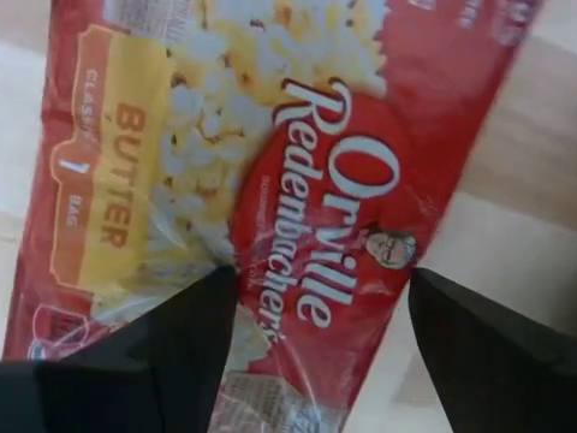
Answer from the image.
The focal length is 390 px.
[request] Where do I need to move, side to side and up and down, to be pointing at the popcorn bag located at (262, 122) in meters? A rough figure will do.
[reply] Left by 0.02 m; up by 0.05 m.
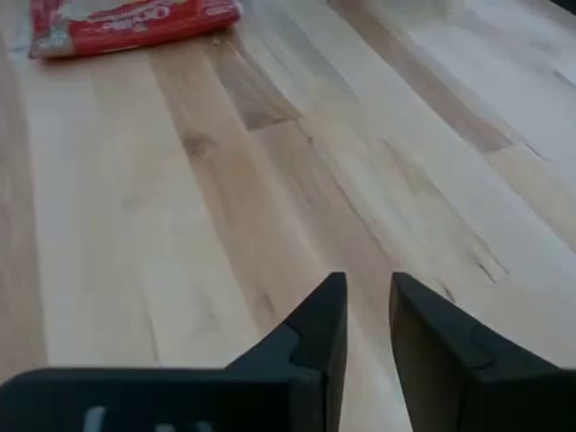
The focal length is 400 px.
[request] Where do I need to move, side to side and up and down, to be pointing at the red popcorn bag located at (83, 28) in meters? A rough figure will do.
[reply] Left by 0.20 m; up by 0.09 m.
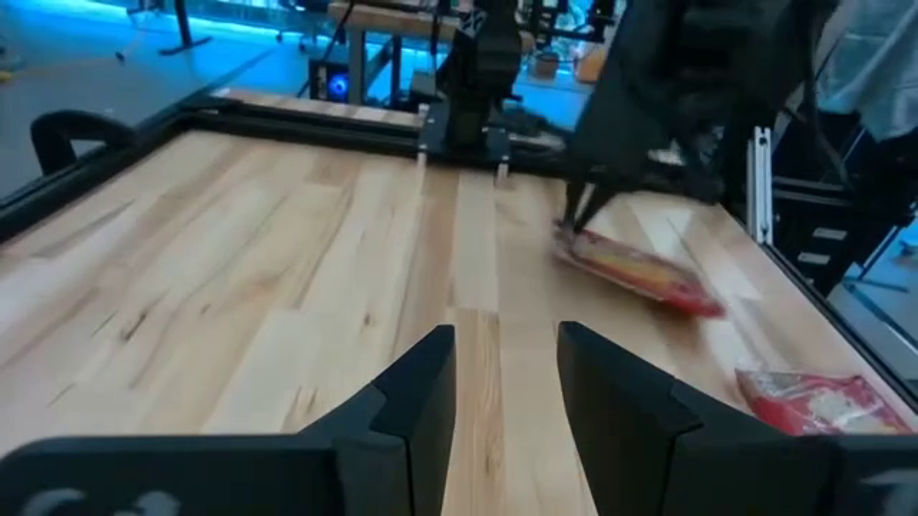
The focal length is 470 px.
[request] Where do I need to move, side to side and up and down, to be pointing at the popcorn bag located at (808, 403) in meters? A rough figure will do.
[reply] Right by 0.24 m; down by 0.16 m.
